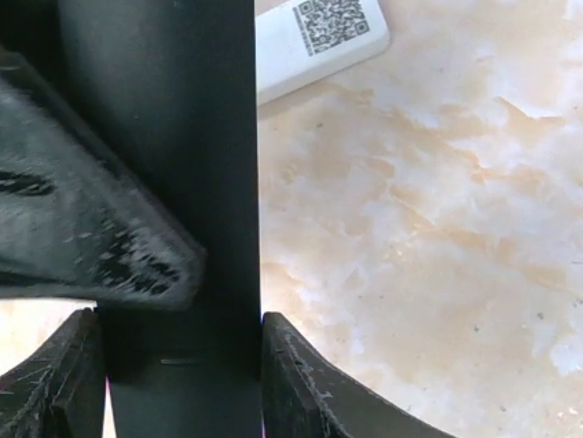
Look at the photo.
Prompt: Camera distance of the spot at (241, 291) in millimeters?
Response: 133 mm from the camera.

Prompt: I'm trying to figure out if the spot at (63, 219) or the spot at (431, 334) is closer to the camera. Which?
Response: The spot at (63, 219) is the nearer one.

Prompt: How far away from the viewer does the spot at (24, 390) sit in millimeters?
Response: Its depth is about 86 mm.

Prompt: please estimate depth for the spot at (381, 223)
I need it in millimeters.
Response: Around 287 mm.

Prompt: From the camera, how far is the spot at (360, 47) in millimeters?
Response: That's 274 mm.

